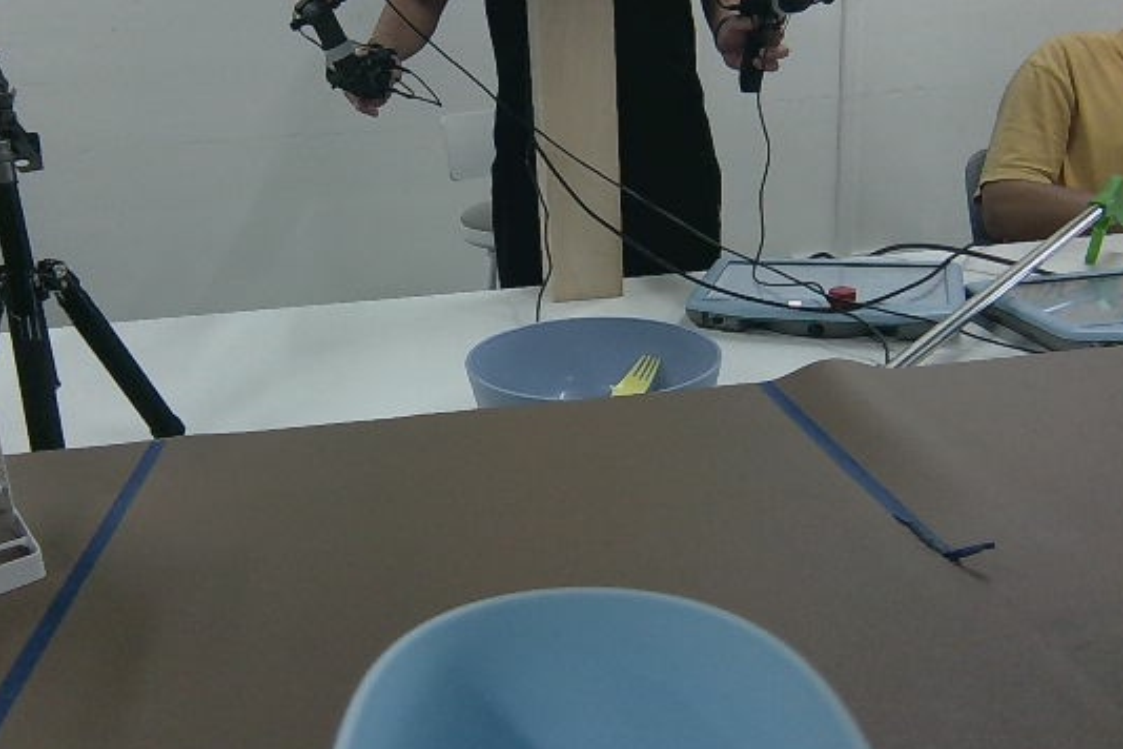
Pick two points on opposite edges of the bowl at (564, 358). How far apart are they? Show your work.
Actual size ~ 19.6 cm
Edges: (468, 369), (715, 345)
Size in pixels = sqrt((715 - 468)**2 + (369 - 345)**2) = 248 px
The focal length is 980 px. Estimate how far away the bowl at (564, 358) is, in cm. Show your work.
Distance from the camera = focal length * actual size / size in pixels = 980 * 19.6 / 248 = 77.5 cm
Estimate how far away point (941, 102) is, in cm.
257.5
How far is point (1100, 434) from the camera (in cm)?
55.2
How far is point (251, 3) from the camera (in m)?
2.28
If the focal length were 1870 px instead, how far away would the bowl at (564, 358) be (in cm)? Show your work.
Distance from the camera = focal length * actual size / size in pixels = 1870 * 19.6 / 248 = 147.8 cm
